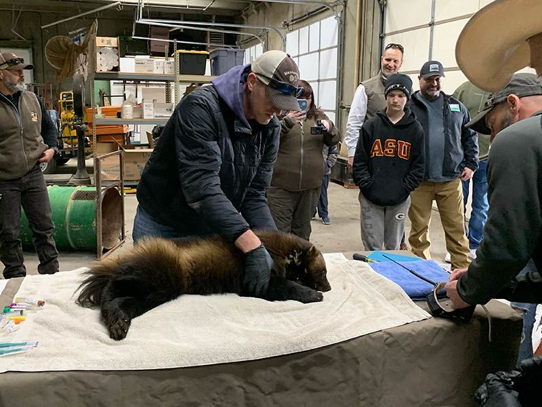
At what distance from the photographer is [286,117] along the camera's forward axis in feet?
14.0

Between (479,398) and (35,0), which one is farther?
(35,0)

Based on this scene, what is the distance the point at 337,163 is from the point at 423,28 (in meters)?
3.13

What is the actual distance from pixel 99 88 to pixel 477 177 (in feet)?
38.5

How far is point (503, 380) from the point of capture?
1.47 m

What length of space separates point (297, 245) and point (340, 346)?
0.67 meters

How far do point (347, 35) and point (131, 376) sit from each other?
9264mm

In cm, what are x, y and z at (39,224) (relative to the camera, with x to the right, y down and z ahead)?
(-201, 18, 409)

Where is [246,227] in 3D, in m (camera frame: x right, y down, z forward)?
(-0.11, 0.10, 2.01)

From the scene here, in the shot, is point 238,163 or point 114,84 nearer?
point 238,163

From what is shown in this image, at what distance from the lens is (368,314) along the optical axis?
2.01 m

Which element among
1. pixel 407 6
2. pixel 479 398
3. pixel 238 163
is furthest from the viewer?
pixel 407 6

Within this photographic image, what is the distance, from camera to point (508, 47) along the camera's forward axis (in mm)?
1222

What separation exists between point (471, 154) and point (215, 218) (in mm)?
3239

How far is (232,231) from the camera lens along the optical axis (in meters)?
2.00

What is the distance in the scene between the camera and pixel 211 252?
2.14m

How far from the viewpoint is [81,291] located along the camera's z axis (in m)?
2.00

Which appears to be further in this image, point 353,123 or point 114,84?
point 114,84

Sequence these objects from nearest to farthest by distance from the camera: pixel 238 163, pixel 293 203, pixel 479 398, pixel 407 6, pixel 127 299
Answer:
pixel 479 398
pixel 127 299
pixel 238 163
pixel 293 203
pixel 407 6

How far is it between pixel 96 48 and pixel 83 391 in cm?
715

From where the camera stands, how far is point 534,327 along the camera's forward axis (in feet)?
9.94

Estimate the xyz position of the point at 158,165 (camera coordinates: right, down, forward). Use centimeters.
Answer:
(-55, -19, 229)

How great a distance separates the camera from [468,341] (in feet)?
6.63
